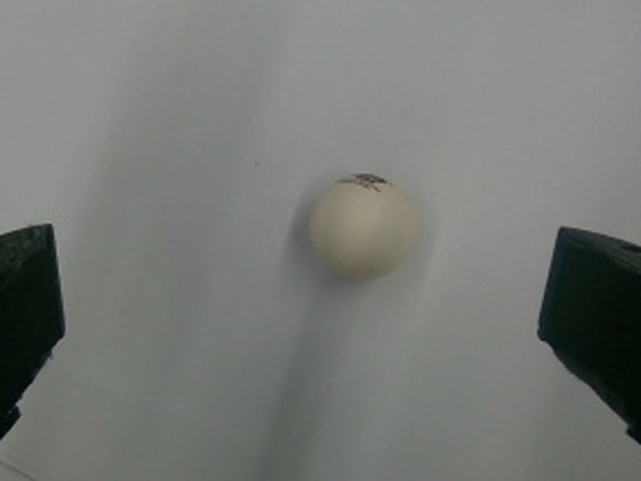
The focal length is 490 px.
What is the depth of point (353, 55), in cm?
22.3
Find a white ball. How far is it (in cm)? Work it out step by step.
Location: (364, 215)
Edge pixels: (327, 264), (400, 190)
Size in pixels = √((400 - 327)² + (264 - 190)²) = 104 px
Actual size ≈ 3.8 cm
Distance = focal length × actual size / size in pixels = 490 × 3.8 / 104 = 17.9 cm
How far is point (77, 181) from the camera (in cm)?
24.3
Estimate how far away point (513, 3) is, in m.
0.211
